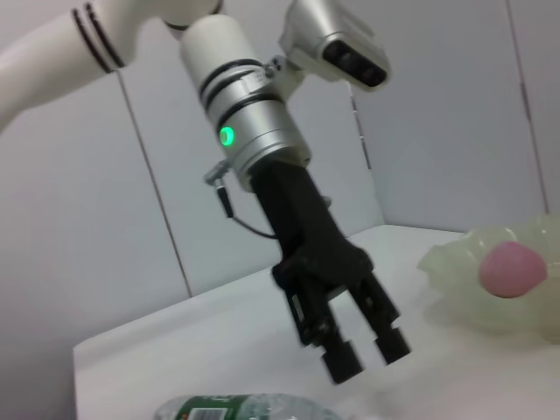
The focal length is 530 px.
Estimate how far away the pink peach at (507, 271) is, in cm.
53.9
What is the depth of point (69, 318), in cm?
86.5
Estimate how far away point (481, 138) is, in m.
0.74
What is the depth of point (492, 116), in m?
0.71
